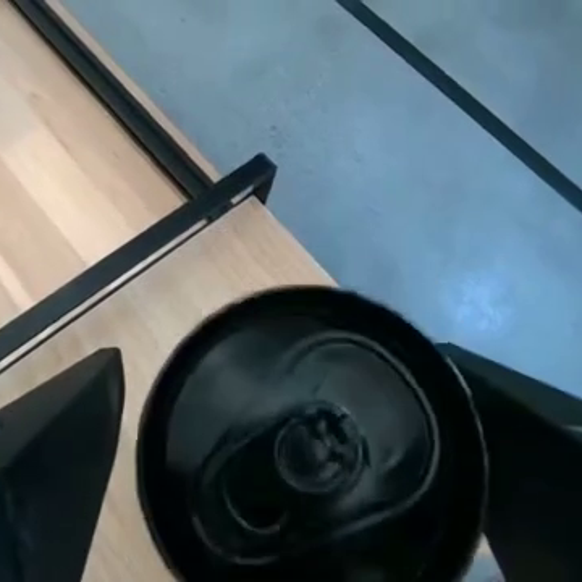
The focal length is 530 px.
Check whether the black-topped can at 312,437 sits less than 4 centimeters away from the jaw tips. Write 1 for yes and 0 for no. 1
